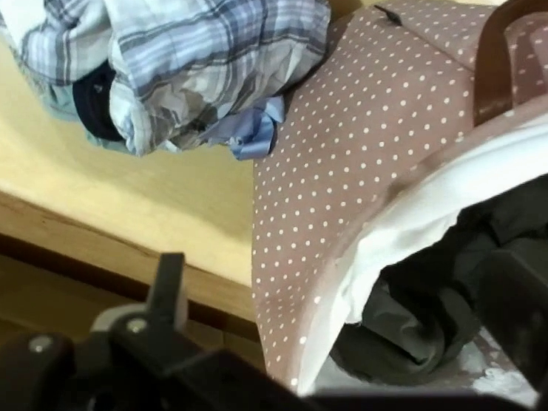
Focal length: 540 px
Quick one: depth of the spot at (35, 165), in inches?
Looks like 26.7 in.
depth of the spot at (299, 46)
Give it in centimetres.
Roughly 55.2 cm from the viewpoint.
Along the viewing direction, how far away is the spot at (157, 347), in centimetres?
Around 10.6 cm.
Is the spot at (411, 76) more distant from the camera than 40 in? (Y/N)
N
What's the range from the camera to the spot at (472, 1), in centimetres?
It's 67.7 cm away.
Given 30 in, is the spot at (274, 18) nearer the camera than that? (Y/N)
Y
